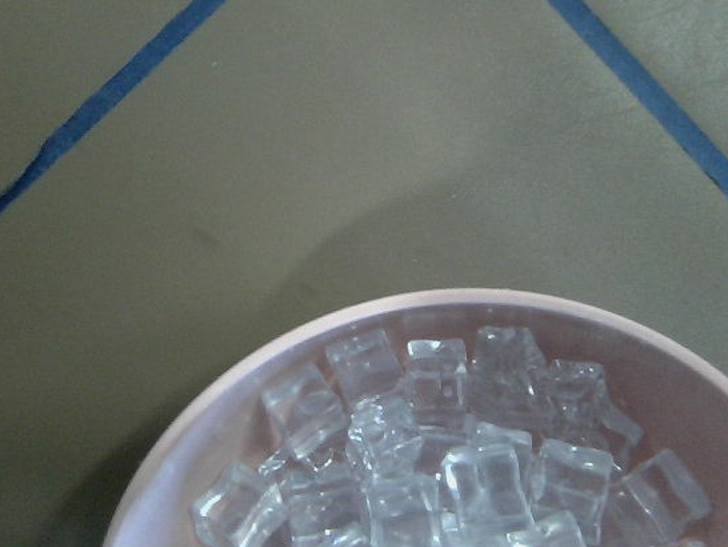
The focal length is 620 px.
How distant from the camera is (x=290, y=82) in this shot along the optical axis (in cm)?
25.4

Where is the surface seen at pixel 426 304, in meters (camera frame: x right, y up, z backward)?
(0.016, -0.008, -0.158)

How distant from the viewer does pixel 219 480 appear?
0.212m

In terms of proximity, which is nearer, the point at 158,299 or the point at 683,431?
the point at 683,431

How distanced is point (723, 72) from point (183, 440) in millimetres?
247

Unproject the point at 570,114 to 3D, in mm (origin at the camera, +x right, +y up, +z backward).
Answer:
(84, 65, -253)

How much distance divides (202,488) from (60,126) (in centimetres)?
16.0

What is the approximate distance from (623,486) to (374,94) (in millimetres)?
172

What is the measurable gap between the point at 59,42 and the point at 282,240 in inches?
4.90

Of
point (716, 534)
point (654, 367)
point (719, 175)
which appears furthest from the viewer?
point (719, 175)

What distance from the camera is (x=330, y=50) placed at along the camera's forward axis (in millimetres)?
253

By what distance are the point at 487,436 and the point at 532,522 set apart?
0.029m

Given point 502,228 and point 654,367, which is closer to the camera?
point 654,367

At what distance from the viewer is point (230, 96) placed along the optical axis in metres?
0.254

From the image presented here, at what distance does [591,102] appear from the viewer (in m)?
0.253

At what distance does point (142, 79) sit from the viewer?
0.835ft

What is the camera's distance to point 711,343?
0.255 metres

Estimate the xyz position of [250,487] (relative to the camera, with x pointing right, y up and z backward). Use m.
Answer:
(-0.040, -0.074, -0.213)

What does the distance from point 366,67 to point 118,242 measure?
0.126m

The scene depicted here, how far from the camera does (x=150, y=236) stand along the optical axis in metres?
0.257

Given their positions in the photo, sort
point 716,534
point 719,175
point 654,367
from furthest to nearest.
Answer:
1. point 719,175
2. point 716,534
3. point 654,367

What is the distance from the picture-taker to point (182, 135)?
0.837ft

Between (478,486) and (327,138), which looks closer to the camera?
(478,486)
